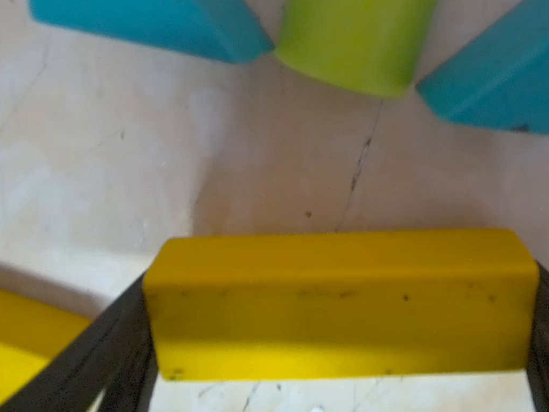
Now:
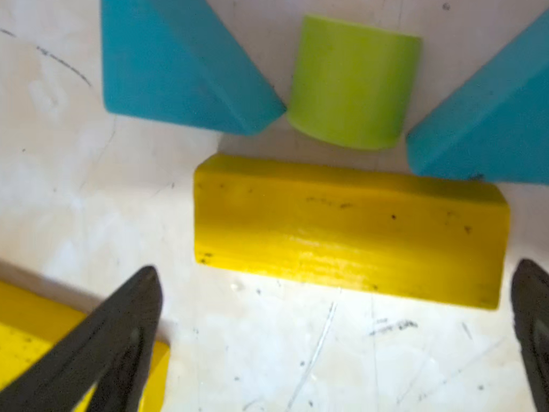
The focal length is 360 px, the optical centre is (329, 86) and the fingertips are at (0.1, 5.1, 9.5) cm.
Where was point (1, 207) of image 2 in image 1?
out of view
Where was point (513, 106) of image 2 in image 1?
out of view
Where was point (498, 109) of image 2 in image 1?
out of view
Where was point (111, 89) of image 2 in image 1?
out of view
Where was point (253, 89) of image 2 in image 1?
[236, 11]
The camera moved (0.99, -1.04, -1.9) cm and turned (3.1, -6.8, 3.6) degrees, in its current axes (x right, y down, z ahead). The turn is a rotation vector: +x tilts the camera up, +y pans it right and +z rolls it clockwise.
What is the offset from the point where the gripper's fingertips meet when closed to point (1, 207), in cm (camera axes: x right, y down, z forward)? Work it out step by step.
In image 1: out of view, so can't triangulate
Depth ≈ 14.0 cm
Right of the camera ≈ -12.8 cm
Down from the camera ≈ 4.4 cm
Offset = (right, down, depth) - fingertips = (-12.8, 4.4, 14.0) - (0.1, 5.1, 9.5) = (-12.9, -0.7, 4.5) cm
Would closing now pinch that exact spot? no
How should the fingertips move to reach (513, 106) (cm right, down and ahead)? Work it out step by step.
In image 1: out of view, so can't triangulate
Depth ≈ 7.7 cm
Right of the camera = (x - centre x) · depth / focal length = (513 - 329) · 7.7 / 360 = 3.9 cm
Down from the camera = (y - centre y) · depth / focal length = (106 - 86) · 7.7 / 360 = 0.4 cm
Offset = (right, down, depth) - fingertips = (3.9, 0.4, 7.7) - (0.1, 5.1, 9.5) = (3.8, -4.7, -1.8) cm
Would closing now pinch that exact spot? no
